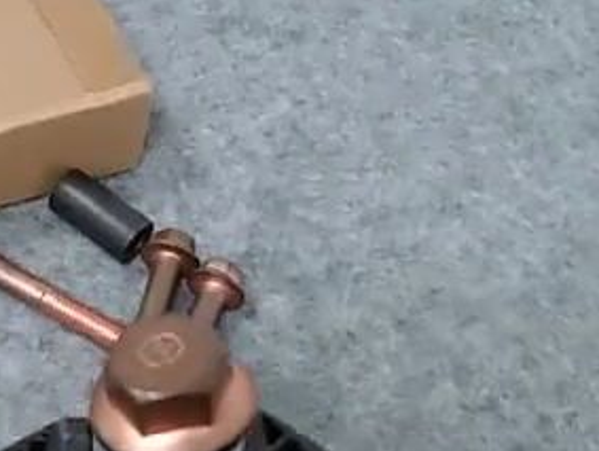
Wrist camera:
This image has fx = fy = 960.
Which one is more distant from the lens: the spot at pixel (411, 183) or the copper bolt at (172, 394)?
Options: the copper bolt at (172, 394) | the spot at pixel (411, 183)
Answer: the spot at pixel (411, 183)
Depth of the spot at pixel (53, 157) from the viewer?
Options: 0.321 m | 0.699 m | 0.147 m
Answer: 0.321 m
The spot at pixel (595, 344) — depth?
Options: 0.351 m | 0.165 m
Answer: 0.351 m
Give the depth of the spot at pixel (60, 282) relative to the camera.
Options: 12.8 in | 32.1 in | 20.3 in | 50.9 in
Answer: 12.8 in
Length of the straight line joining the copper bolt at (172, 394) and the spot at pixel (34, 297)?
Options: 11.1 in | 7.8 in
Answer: 7.8 in
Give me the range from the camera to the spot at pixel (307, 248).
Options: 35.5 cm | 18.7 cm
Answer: 35.5 cm
